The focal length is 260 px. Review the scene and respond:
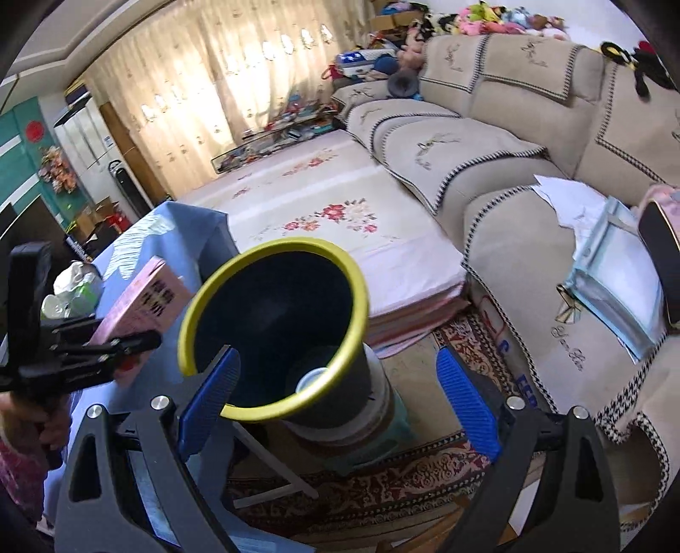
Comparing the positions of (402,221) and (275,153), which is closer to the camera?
(402,221)

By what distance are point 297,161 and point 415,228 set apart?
4.039 ft

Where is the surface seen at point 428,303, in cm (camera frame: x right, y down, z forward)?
(28.7, 7.7, 79.2)

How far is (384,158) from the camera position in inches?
46.95

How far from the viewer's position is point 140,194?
1.907 metres

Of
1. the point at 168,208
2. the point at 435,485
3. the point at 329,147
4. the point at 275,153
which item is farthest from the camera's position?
the point at 275,153

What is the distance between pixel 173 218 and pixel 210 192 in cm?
189.3

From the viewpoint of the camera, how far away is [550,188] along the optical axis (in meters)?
0.516

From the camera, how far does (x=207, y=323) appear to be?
0.310m

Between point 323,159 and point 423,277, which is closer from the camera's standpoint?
point 423,277

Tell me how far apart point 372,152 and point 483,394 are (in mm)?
1510

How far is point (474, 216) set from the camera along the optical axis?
0.626m

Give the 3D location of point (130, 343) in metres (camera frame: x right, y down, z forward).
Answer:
(-0.170, 0.053, 0.159)

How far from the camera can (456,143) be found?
77.7 cm

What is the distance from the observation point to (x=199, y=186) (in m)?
2.492

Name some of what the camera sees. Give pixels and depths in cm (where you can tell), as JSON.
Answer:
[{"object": "bin", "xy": [272, 323], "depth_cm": 39.1}, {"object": "green bottle", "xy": [81, 289]}, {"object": "sofa", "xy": [510, 141], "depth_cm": 73.8}]

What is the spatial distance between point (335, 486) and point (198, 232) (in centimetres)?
79.2

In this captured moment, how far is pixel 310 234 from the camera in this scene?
112.5 centimetres
